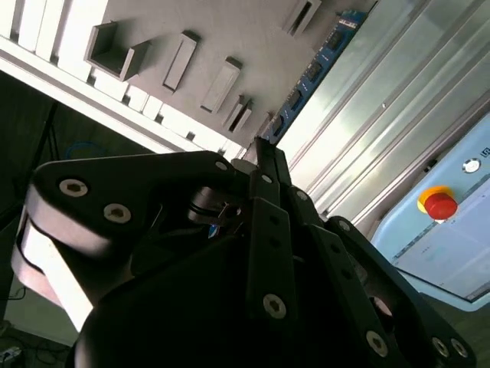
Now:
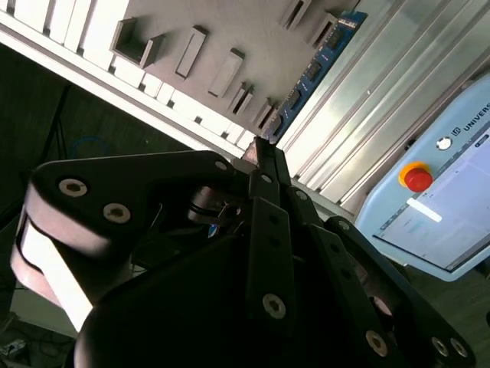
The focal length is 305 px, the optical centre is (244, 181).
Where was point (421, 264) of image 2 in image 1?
[438, 294]
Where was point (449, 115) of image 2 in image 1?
[479, 134]
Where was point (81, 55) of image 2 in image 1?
[55, 64]
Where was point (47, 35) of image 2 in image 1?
[16, 41]
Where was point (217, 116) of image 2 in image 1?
[211, 132]
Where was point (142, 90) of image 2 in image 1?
[127, 104]
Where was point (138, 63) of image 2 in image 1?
[117, 75]
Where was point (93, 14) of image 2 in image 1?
[67, 18]
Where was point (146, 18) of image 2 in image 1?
[128, 21]
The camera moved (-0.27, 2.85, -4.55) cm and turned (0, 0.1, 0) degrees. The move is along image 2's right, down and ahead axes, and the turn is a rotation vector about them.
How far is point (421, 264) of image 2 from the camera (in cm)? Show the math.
Match in image 1: (438, 294)
Lens distortion: small
Without the rotation = (438, 294) rotated by (0, -0.1, 0) degrees = (437, 294)
Shift in y = 294 − 264 = 30 px
Pixels from centre = 294 − 181 = 113 px
Depth = (focal length × move down − pixels from centre × move ahead) ÷ shift = (305 × 2.85 − 113 × (-4.55)) ÷ 30 = (869.25 − (-514.15)) ÷ 30 = 1383.4 ÷ 30 = 46.1 cm
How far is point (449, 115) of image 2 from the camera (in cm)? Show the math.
Match in image 1: (479, 134)
Lens distortion: small
Without the rotation = (479, 134) rotated by (0, -0.1, 0) degrees = (478, 134)
Shift in x = 478 − 449 = 29 px
Pixels from centre = 478 − 244 = 234 px
Depth = (focal length × move right − pixels from centre × move ahead) ÷ shift = (305 × (-0.27) − 234 × (-4.55)) ÷ 29 = (-82.35 − (-1064.7)) ÷ 29 = 982.35 ÷ 29 = 33.9 cm
